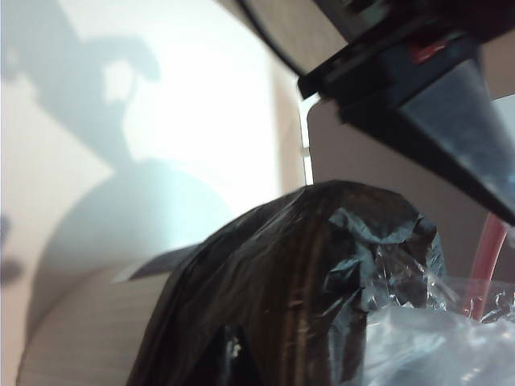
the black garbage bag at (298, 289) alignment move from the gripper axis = Right: 23 millimeters, down: 29 millimeters
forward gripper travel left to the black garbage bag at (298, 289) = 44 millimeters
